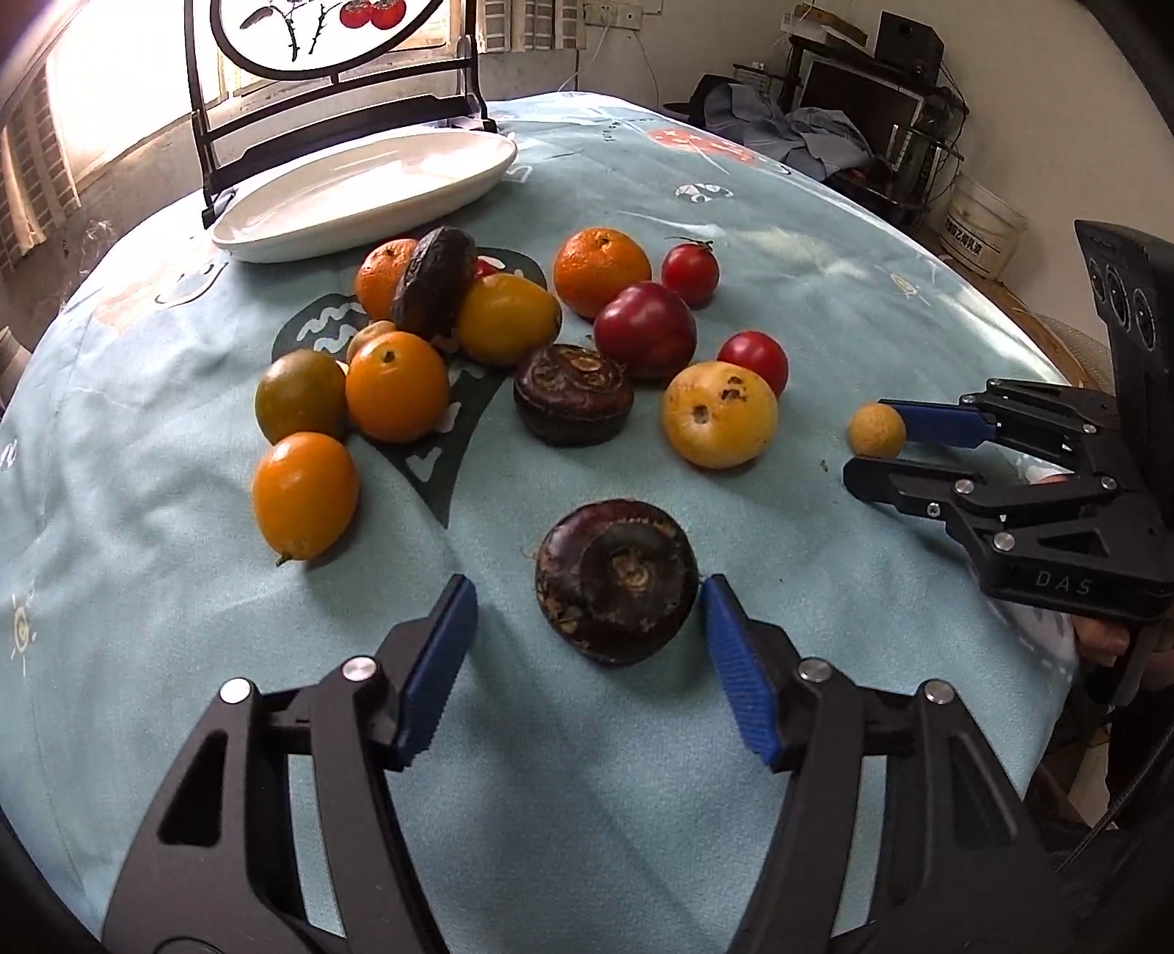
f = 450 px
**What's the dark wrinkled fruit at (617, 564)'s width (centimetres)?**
4.1 cm.

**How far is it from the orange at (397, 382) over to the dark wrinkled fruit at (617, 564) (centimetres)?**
8.7 cm.

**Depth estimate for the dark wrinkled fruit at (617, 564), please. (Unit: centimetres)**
11.2 cm.

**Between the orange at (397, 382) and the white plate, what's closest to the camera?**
The orange.

